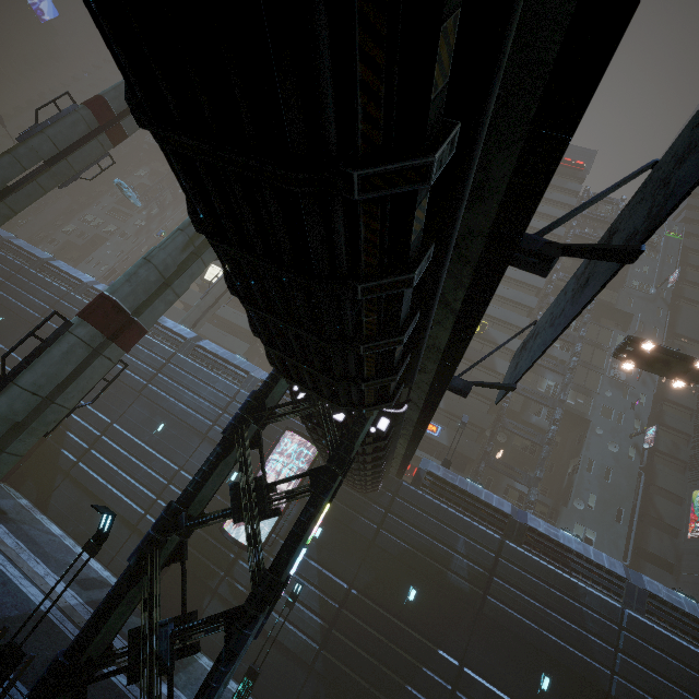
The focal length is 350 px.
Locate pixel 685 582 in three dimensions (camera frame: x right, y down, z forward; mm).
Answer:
(26891, 18671, 27984)

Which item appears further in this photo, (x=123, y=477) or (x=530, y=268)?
(x=123, y=477)

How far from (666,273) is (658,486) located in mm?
25826

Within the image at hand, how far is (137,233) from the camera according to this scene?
173 feet

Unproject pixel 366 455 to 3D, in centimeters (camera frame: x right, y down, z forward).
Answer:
(54, 341, 1120)

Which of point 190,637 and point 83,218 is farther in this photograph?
point 83,218

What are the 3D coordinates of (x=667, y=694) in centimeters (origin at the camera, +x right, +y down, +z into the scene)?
(1411, 1527, 1549)

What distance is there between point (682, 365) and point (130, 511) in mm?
31860

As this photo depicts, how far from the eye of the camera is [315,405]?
8.75m

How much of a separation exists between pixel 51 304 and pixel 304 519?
104 ft

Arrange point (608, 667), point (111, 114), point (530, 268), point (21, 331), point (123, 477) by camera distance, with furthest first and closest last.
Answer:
point (21, 331)
point (123, 477)
point (111, 114)
point (608, 667)
point (530, 268)

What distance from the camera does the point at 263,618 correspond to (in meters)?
7.32

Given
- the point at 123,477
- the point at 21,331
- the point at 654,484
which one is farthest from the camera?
the point at 654,484

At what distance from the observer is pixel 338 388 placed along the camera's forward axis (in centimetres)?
691

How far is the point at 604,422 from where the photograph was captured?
33.9 metres

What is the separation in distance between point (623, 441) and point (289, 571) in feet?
122

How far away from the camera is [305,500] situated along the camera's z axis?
2027cm

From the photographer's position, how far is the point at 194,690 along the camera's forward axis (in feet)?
46.9

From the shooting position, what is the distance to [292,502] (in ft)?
66.4

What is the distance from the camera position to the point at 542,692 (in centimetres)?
1585

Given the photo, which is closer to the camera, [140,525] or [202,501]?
[202,501]

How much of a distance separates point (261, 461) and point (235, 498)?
1.48 meters

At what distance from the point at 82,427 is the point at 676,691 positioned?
34.4 m
